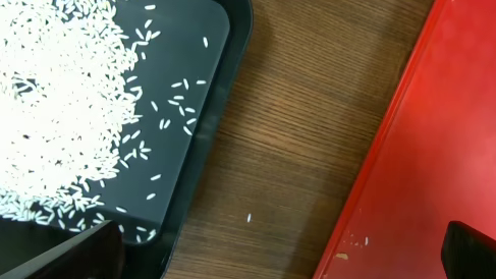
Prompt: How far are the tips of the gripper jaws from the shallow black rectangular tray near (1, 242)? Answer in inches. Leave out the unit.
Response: 7.4

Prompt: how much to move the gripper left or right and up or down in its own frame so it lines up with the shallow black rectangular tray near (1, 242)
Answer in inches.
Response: 6.4 to the left and 2.8 down

